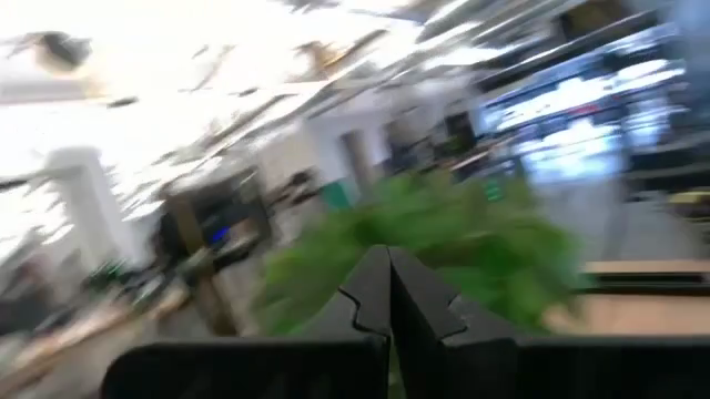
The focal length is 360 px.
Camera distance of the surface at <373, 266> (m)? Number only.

0.09

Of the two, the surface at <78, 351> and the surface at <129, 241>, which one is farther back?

surface at <129, 241>

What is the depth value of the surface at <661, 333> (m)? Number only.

0.64

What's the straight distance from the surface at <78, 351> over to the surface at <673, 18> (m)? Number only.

5.55

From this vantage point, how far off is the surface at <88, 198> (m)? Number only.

3.48

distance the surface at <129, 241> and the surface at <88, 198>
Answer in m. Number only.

0.55

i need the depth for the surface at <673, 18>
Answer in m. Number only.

3.39

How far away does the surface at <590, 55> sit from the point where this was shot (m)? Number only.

3.80

